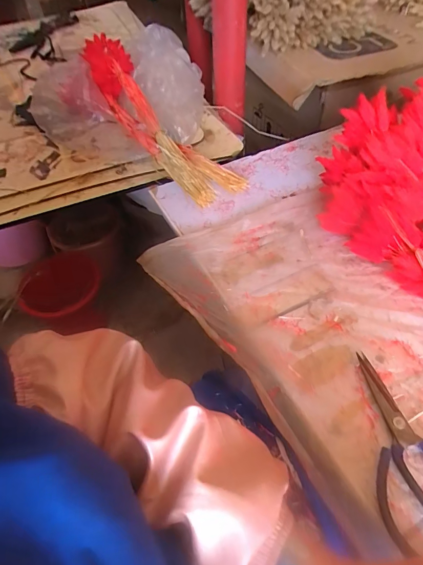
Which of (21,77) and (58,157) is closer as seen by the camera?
(58,157)

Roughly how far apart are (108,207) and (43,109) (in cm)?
28.4

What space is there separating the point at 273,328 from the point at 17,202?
56.6 cm

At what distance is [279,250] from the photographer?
1.772ft

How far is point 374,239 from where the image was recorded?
1.626 ft

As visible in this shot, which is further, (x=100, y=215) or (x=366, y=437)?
(x=100, y=215)

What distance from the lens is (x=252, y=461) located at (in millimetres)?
268

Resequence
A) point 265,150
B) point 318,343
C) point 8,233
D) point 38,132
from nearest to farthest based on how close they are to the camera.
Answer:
point 318,343 < point 265,150 < point 38,132 < point 8,233

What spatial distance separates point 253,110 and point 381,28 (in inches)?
16.09

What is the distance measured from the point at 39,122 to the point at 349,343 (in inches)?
31.84

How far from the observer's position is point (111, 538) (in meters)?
0.183

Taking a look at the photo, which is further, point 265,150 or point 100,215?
point 100,215

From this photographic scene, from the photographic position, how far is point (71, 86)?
0.758m

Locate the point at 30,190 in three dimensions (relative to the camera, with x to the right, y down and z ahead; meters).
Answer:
(-0.365, -0.185, 0.724)

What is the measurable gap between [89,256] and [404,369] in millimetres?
790

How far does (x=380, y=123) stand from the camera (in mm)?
492

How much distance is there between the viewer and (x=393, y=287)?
489 millimetres

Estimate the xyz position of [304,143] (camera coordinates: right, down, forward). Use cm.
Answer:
(19.0, -28.4, 73.3)

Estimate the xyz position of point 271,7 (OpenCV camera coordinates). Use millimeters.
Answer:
(131, -596, 780)

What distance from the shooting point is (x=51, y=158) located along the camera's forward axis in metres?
0.775

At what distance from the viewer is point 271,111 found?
112.5 centimetres

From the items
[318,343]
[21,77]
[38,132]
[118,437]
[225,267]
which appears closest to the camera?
[118,437]

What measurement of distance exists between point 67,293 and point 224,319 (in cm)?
57.5
